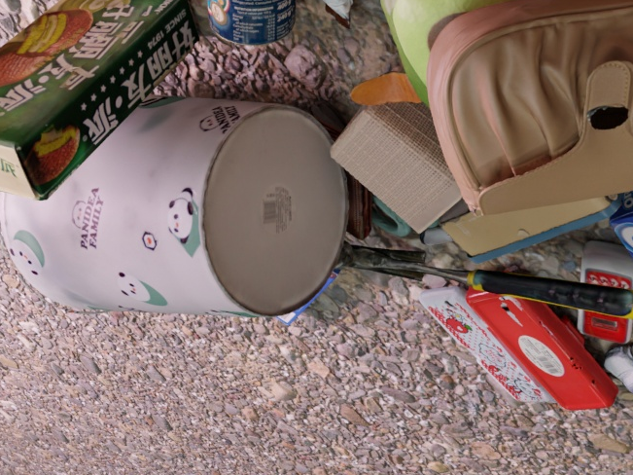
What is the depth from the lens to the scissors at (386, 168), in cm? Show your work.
Edges: (358, 110), (452, 207)
Physical size across the line of sight ≈ 13.2 cm
Apparent size = √((452 - 358)² + (207 - 110)²) = 135 px
Focal length ≈ 890 px
Depth = focal length × physical size / apparent size = 890 × 13.2 / 135 = 87.0 cm
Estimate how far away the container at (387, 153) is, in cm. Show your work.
Edges: (354, 88), (439, 219)
Physical size across the line of sight ≈ 13.9 cm
Apparent size = √((439 - 354)² + (219 - 88)²) = 156 px
Depth = focal length × physical size / apparent size = 890 × 13.9 / 156 = 79.3 cm
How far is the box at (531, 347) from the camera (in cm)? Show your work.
Edges: (421, 293), (613, 402)
Physical size across the line of sight ≈ 24.3 cm
Apparent size = √((613 - 421)² + (402 - 293)²) = 221 px
Depth = focal length × physical size / apparent size = 890 × 24.3 / 221 = 97.9 cm
